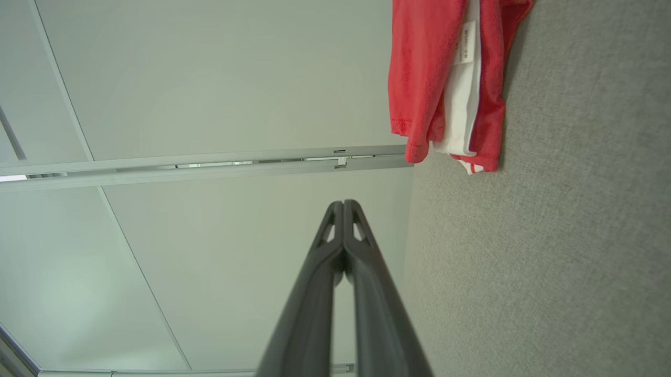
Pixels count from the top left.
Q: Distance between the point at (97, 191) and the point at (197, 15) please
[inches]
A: Around 22.8 inches
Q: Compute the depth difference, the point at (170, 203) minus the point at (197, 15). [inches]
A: Around 6.9 inches
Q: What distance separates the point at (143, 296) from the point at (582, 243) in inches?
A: Around 46.4 inches
